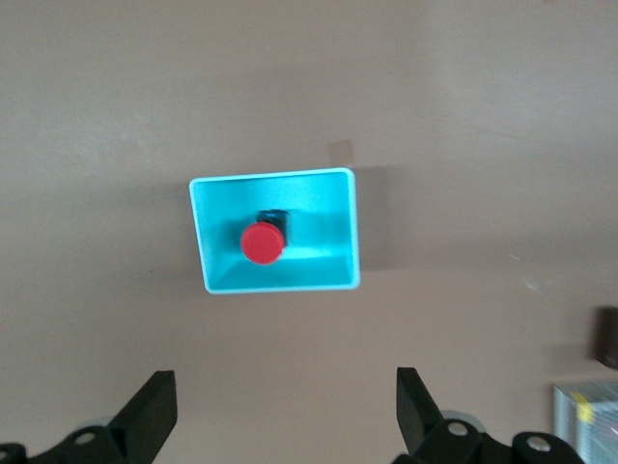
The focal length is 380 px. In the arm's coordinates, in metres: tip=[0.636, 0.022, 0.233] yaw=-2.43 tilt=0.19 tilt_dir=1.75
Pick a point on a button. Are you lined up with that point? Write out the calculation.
Button: pixel (261, 243)
Going straight down, the gripper lands at: (325, 236)
Offset right in the picture ≈ -0.051 m
Offset up in the picture ≈ 0.013 m
Picture right, in the arm's axes = (cos(yaw), sin(yaw)) = (cos(-2.43), sin(-2.43)) = (-0.757, -0.653)
Picture up, in the arm's axes = (-sin(yaw), cos(yaw)) = (0.653, -0.757)
Move = offset right × picture right + offset up × picture up = -0.051 × (-0.757, -0.653) + 0.013 × (0.653, -0.757) = (0.047, 0.023) m
New position = tip + move = (0.636, 0.022) + (0.047, 0.023) = (0.683, 0.045) m
Distance to move = √(0.047² + 0.023²) = 0.052 m
Lined up (within 0.02 m)? 0.052 ≥ 0.02, so no
